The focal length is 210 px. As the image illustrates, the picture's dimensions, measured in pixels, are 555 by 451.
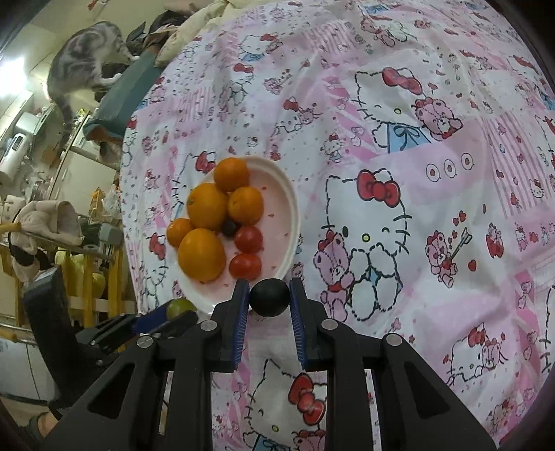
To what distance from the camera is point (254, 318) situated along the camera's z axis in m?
0.22

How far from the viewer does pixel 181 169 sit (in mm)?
354

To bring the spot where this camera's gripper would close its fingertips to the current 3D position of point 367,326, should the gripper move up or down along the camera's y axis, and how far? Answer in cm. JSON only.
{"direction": "down", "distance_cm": 4.7}

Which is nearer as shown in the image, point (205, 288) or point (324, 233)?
point (324, 233)

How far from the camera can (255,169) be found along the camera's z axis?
0.26 m

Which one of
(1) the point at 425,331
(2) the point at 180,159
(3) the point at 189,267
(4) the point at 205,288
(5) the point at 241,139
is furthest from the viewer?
(2) the point at 180,159

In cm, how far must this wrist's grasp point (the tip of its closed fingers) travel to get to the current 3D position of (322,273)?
8.3

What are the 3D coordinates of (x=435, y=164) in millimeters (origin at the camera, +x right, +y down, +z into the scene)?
(158, -63, 150)

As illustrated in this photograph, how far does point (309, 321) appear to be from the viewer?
0.266 ft

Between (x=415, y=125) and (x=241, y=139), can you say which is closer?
(x=415, y=125)

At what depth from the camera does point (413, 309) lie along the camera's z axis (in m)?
0.14

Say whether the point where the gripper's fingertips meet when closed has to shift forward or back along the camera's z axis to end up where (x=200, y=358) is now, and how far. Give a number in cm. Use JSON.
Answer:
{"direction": "back", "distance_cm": 6.8}

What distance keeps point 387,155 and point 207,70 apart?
47.0cm

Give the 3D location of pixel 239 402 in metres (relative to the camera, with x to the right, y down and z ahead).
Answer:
(-0.035, 0.205, 0.194)

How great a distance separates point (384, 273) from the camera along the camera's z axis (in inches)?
6.29

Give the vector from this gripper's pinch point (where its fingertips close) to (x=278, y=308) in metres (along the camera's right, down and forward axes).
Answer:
(0.004, 0.007, -0.012)

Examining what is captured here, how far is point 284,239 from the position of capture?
224mm

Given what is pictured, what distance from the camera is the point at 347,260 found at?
18.0 centimetres

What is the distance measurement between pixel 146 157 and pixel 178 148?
115 mm

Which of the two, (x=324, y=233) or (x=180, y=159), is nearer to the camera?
(x=324, y=233)

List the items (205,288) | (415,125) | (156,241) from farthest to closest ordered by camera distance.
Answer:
(156,241), (205,288), (415,125)

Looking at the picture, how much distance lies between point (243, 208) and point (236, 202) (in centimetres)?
1.1

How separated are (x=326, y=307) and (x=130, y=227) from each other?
447 millimetres

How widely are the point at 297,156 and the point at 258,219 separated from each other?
3.52 inches

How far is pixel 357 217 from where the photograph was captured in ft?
0.60

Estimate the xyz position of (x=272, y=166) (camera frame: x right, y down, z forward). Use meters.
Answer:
(0.003, -0.073, 0.235)

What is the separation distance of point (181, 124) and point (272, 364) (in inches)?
17.63
